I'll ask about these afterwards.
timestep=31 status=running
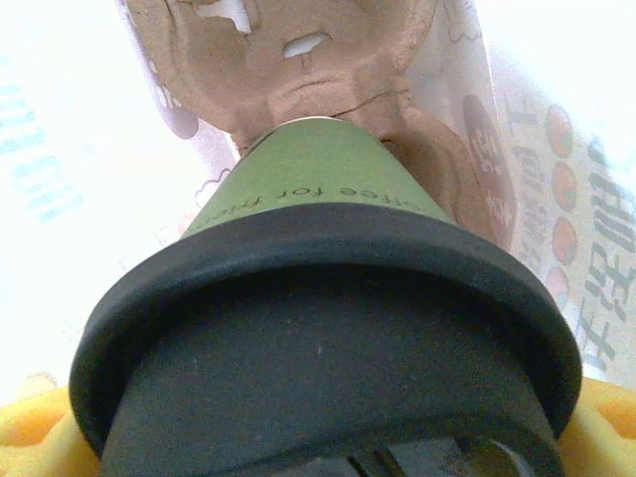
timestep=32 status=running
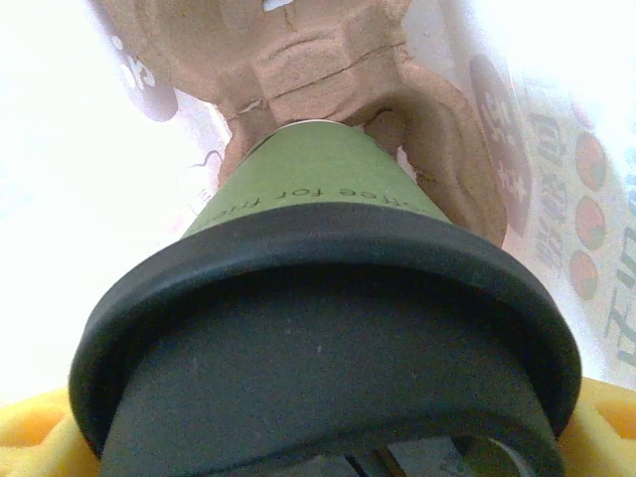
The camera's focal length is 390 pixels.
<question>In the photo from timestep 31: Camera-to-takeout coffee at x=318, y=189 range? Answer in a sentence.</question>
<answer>The z-distance from the camera to the takeout coffee at x=318, y=189 is 74 millimetres.</answer>
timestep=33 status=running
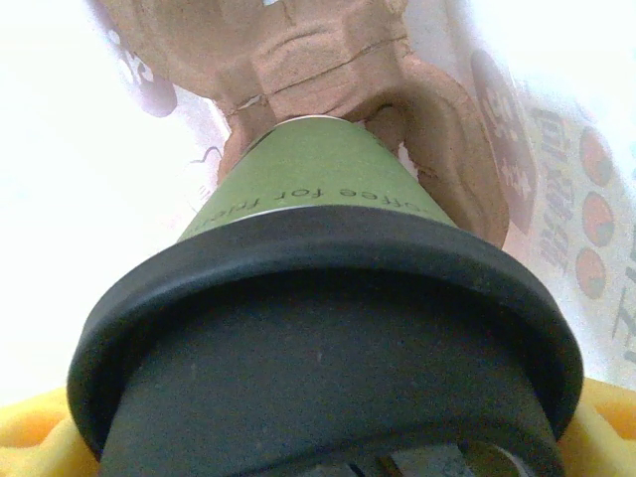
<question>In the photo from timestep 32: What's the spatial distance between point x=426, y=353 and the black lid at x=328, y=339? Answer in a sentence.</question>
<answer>From point x=426, y=353 to the black lid at x=328, y=339 it is 14 millimetres.</answer>
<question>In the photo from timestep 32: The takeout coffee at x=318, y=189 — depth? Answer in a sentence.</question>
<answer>From where the picture was taken, the takeout coffee at x=318, y=189 is about 75 millimetres away.</answer>
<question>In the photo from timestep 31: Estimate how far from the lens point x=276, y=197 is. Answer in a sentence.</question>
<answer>The z-distance from the camera to point x=276, y=197 is 73 millimetres.</answer>
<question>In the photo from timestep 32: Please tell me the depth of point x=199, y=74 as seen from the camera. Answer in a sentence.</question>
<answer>Point x=199, y=74 lies at roughly 150 millimetres from the camera.</answer>
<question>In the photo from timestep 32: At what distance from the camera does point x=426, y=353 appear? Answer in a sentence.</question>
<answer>Seen from the camera, point x=426, y=353 lies at a depth of 54 millimetres.</answer>
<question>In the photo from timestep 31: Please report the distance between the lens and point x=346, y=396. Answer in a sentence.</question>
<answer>Along the camera's viewing axis, point x=346, y=396 is 48 millimetres out.</answer>
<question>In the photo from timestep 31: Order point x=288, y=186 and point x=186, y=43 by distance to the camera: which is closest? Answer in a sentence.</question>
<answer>The nearer to the camera, of point x=288, y=186 and point x=186, y=43, is point x=288, y=186.</answer>
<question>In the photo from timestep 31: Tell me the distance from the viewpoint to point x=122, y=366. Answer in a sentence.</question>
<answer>The range from the camera to point x=122, y=366 is 67 millimetres.</answer>
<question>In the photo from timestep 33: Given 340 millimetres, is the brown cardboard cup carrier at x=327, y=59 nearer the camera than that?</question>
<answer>yes</answer>
